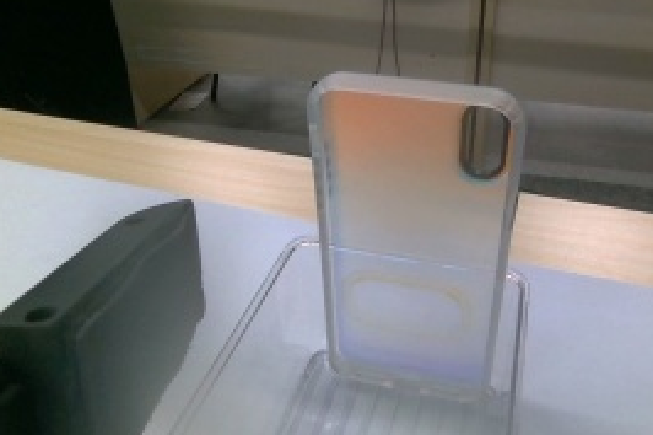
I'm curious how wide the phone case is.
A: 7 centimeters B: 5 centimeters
A
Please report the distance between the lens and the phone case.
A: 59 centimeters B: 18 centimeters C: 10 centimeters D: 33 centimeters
B
